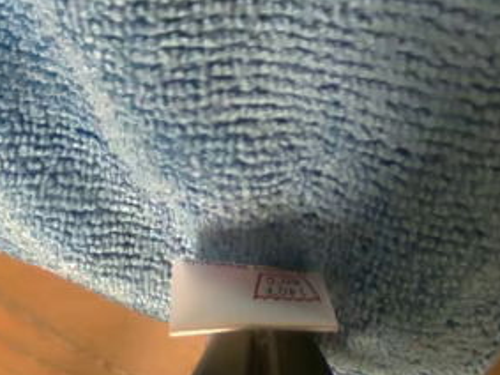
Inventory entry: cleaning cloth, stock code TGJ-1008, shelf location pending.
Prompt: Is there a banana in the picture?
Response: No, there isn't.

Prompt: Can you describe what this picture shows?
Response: A close-up of a blue textured cloth with a white tag marked in red, lying on an orange-brown surface, with a dark object at the bottom edge.

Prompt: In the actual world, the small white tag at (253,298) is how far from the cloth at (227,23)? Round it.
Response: 4 centimeters

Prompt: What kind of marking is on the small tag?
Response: The tag has a small red outlined shape with red lettering inside it.

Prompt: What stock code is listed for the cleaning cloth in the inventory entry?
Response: TGJ-1008

